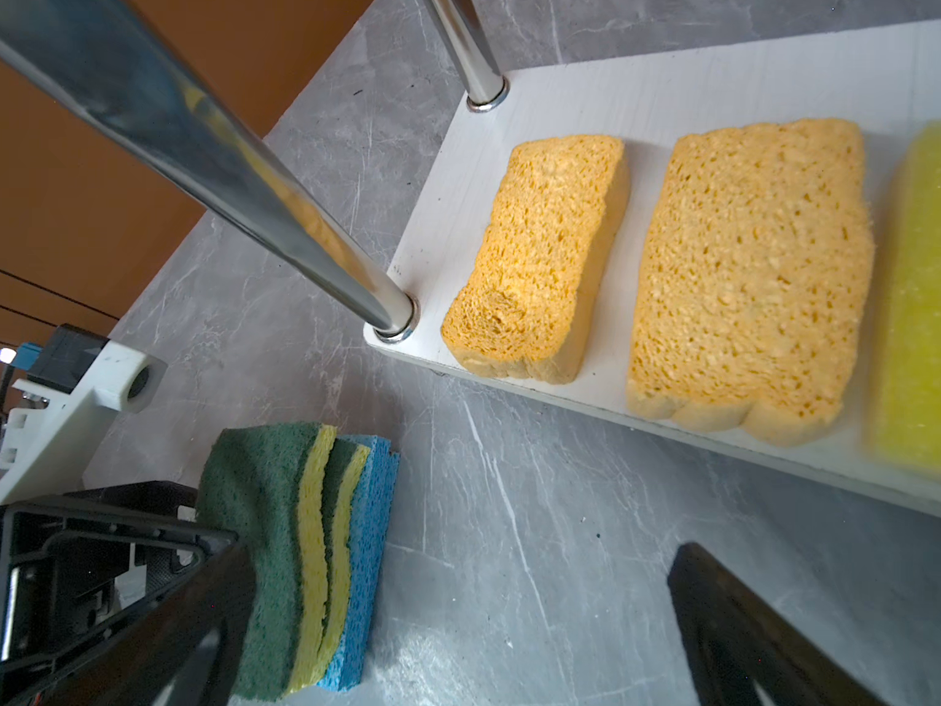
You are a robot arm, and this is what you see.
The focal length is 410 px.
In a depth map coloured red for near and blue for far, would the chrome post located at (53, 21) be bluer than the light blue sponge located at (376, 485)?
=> no
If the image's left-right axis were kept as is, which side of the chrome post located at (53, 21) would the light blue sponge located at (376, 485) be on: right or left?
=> right
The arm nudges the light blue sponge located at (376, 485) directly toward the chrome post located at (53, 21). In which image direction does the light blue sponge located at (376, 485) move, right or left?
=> left
